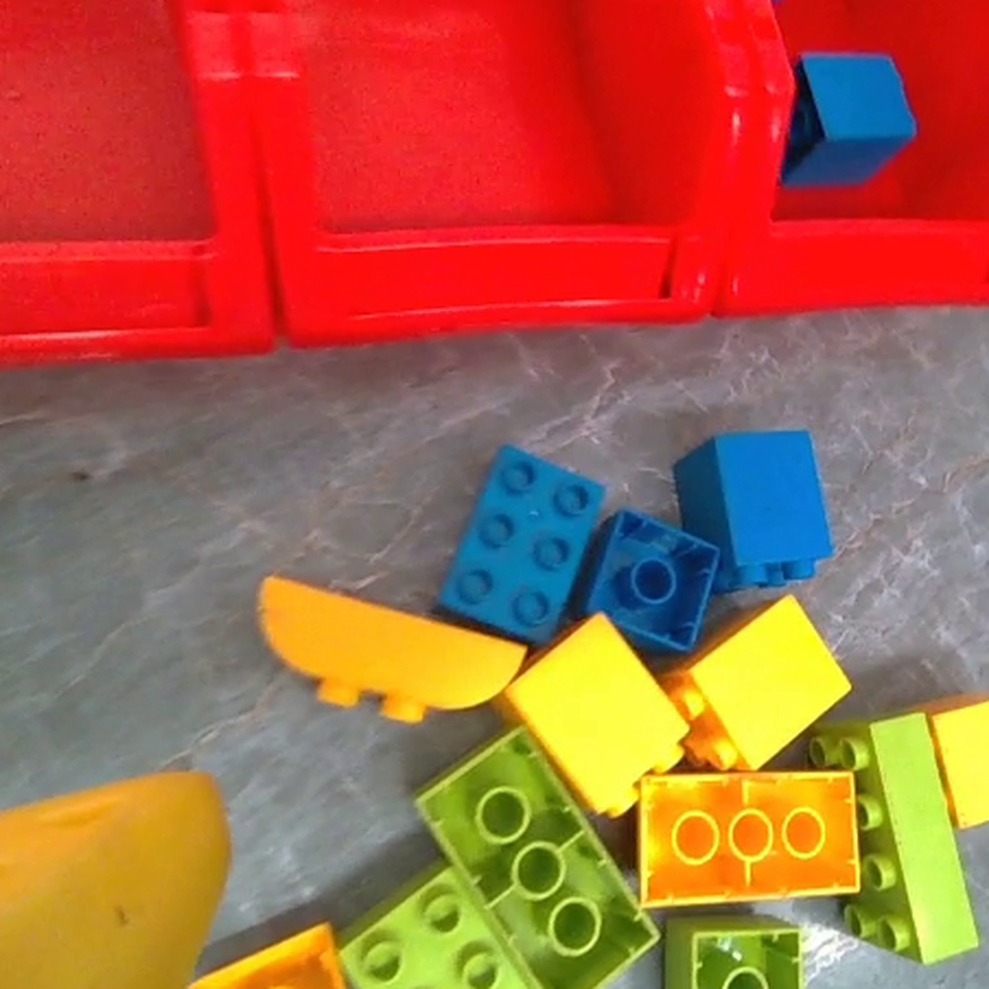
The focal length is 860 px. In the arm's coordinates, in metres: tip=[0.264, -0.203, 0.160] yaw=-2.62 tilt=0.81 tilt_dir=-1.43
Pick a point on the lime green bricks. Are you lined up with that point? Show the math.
Lime green bricks: at (534, 854)
Where the gripper would land if lowered straight down: (446, 779)
Error right in the image ≈ 0.023 m
Error up in the image ≈ -0.019 m
Image right, in the arm's axes = (cos(yaw), sin(yaw)) = (cos(-2.62), sin(-2.62)) = (-0.867, -0.498)
Image up, in the arm's axes = (-sin(yaw), cos(yaw)) = (0.498, -0.867)
Move = error right · image right + error up · image up = 0.023 · (-0.867, -0.498) + (-0.019) · (0.498, -0.867) = (-0.029, 0.005) m
Goal = tip + move = (0.264, -0.203) + (-0.029, 0.005) = (0.235, -0.198) m
Length of the move = √((-0.029)² + 0.005²) = 0.029 m
Lined up (within 0.02 m)? 0.029 ≥ 0.02, so no
